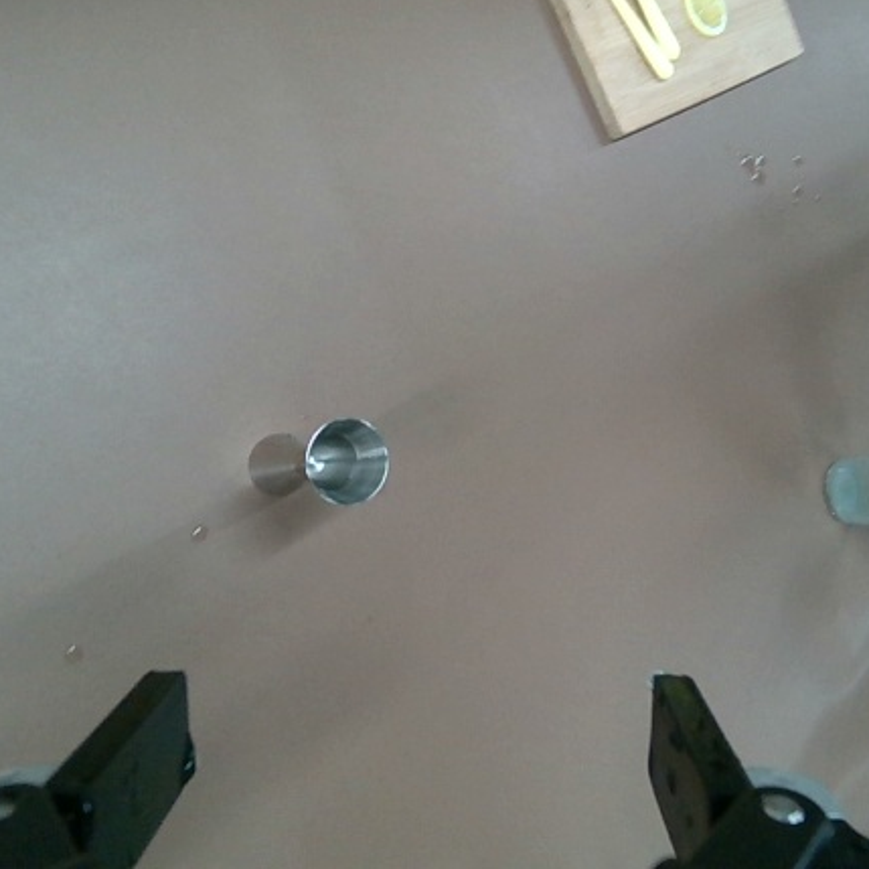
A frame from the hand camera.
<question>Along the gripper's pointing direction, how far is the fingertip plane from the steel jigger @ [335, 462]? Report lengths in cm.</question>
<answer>27 centimeters in the pointing direction.</answer>
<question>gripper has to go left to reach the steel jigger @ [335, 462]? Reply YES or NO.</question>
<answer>YES</answer>
